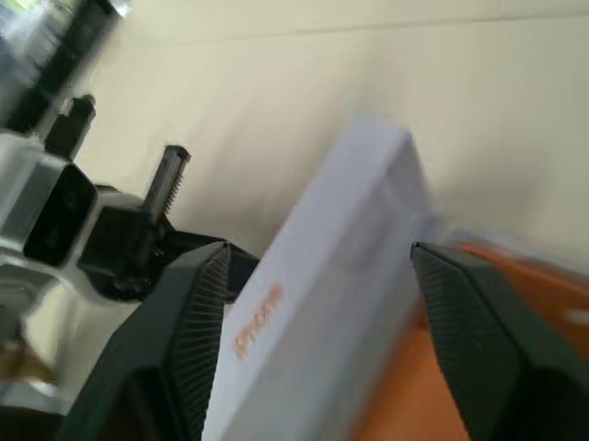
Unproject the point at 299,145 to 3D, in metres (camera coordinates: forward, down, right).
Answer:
(0.289, -0.059, 0.008)

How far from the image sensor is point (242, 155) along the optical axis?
324mm

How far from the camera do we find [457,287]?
76 mm

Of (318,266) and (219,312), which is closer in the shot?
(219,312)

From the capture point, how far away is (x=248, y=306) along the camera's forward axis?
0.146 meters

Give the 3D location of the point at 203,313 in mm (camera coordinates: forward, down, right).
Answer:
(75, 19, -18)

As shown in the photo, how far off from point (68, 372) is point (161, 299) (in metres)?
0.347

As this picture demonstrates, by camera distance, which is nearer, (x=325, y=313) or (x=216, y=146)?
(x=325, y=313)

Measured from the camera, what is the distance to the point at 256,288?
149 mm

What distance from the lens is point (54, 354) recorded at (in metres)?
0.356

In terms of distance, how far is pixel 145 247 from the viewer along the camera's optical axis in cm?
18.1

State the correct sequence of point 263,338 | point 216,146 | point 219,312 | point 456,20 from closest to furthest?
1. point 219,312
2. point 263,338
3. point 456,20
4. point 216,146

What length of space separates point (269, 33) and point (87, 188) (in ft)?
0.920

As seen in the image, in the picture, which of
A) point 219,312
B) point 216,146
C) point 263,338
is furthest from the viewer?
point 216,146

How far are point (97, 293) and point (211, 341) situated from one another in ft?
0.458

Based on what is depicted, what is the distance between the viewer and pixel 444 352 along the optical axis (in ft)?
0.263

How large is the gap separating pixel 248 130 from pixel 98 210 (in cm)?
18.2

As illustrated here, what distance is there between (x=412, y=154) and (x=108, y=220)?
14.6cm

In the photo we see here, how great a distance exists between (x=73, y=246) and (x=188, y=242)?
0.178 feet

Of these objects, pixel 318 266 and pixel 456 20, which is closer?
pixel 318 266

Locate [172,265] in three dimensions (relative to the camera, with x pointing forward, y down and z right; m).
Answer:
(0.081, 0.010, -0.026)

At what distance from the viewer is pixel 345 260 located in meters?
0.148

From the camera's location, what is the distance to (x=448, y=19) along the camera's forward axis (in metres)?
0.258
